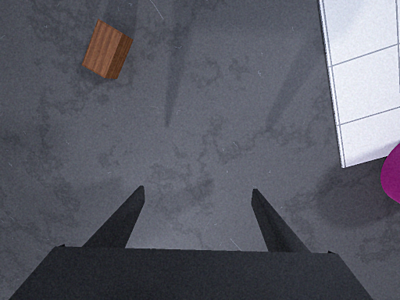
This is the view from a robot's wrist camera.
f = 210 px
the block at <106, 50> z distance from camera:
0.146 m
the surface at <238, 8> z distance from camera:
0.157 m
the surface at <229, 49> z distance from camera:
0.166 m
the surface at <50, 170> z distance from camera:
0.204 m
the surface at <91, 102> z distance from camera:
0.182 m
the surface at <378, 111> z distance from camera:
0.176 m
